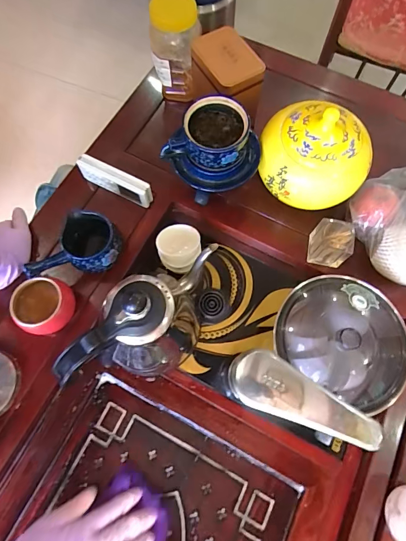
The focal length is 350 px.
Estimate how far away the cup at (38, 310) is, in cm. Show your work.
Opposite edges: (9, 306), (75, 306)
Physical size ≈ 8.9 cm
Apparent size = 75 − 9 = 66 px
Depth = focal length × physical size / apparent size = 350 × 8.9 / 66 = 47.2 cm
